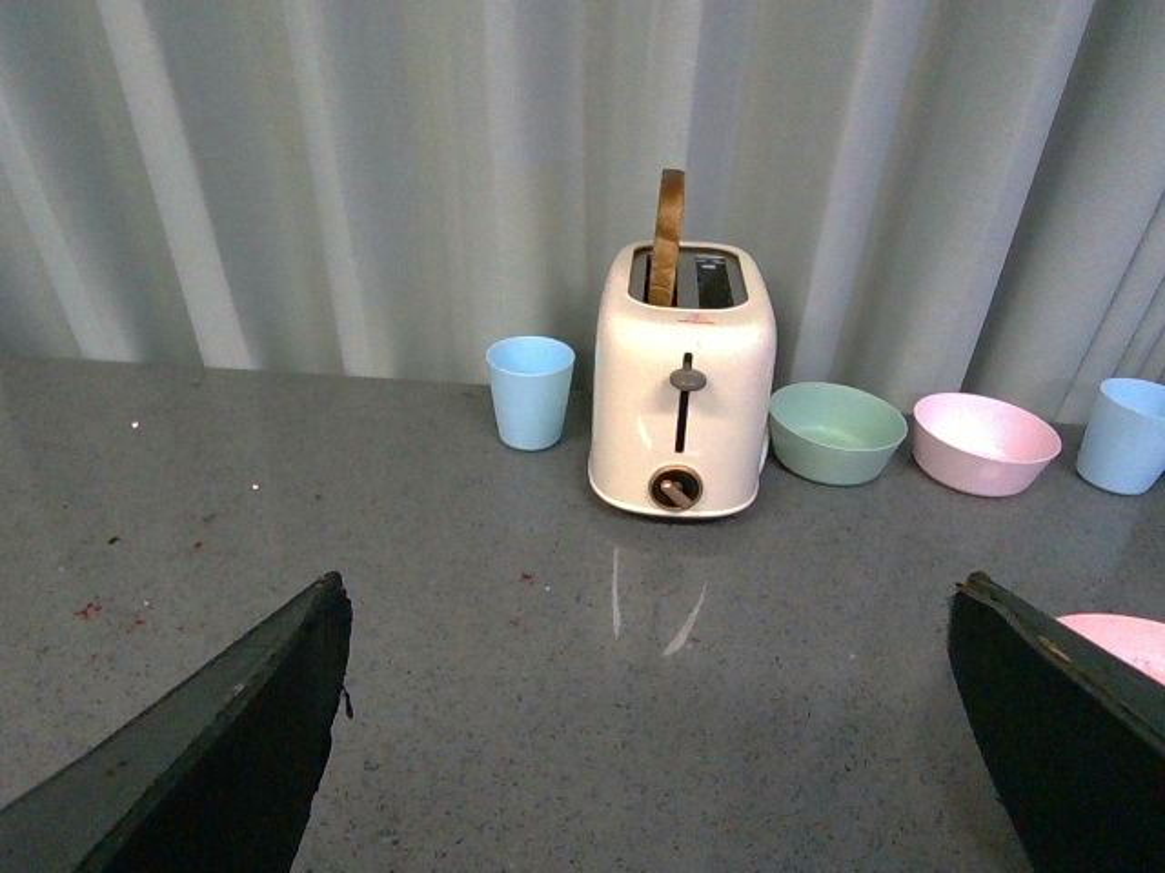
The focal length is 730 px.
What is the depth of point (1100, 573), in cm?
54.0
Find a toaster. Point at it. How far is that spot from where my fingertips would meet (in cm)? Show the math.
Where the fingertips would meet: pixel (645, 599), depth ≈ 10.2 cm
Toaster: pixel (681, 368), depth ≈ 49.1 cm
Ahead = object depth - fingertip depth = 49.1 - 10.2 = 38.9 cm
Right of the fingertips ≈ 5.8 cm
Down from the fingertips ≈ -7.4 cm
Total distance = √(ahead² + right² + down²) = √(38.9² + 5.8² + (-7.4)²) = 40.0 cm
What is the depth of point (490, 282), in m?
0.708
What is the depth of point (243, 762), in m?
0.072
